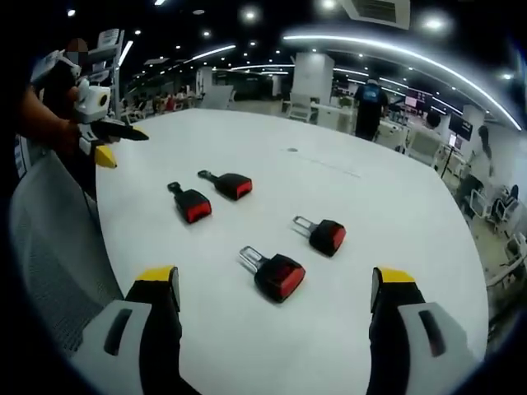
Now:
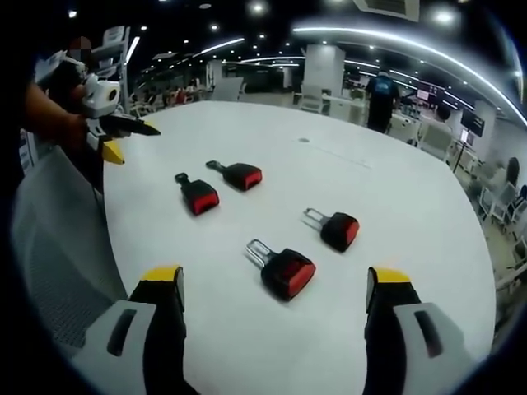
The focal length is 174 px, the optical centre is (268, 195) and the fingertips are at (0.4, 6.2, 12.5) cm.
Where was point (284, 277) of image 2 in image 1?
[276, 281]
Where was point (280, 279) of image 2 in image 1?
[273, 282]
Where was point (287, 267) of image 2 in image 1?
[279, 271]
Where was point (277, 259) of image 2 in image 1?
[268, 264]
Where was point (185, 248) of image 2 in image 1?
[180, 255]
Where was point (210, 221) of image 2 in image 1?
[203, 230]
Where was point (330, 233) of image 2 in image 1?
[318, 239]
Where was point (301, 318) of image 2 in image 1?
[293, 320]
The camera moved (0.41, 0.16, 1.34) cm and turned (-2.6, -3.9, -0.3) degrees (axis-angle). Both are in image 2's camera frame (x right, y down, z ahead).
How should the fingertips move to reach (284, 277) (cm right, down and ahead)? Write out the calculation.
Same point in image 1: (276, 281)
Lens distortion: small
Corrected for the turn = (276, 281) rotated by (2.6, 3.9, 0.3) degrees = (287, 272)
Parallax in y = 272 - 277 = -5 px, too small to triangulate
Depth ≈ 16.9 cm
Right of the camera ≈ 1.7 cm
Down from the camera ≈ 8.7 cm
From the fingertips = (right, down, depth) - fingertips = (1.7, 8.7, 16.9) - (0.4, 6.2, 12.5) = (1.3, 2.5, 4.4) cm
Between the fingers? no
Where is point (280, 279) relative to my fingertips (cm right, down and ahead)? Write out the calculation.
Same point in image 1: (273, 282)
Lens distortion: small
Corrected for the turn = (273, 282) rotated by (2.6, 3.9, 0.3) degrees = (284, 273)
Parallax in y = 273 - 279 = -6 px, too small to triangulate
Depth ≈ 16.9 cm
Right of the camera ≈ 1.3 cm
Down from the camera ≈ 8.9 cm
From the fingertips = (right, down, depth) - fingertips = (1.3, 8.9, 16.9) - (0.4, 6.2, 12.5) = (0.9, 2.7, 4.4) cm
Between the fingers? no
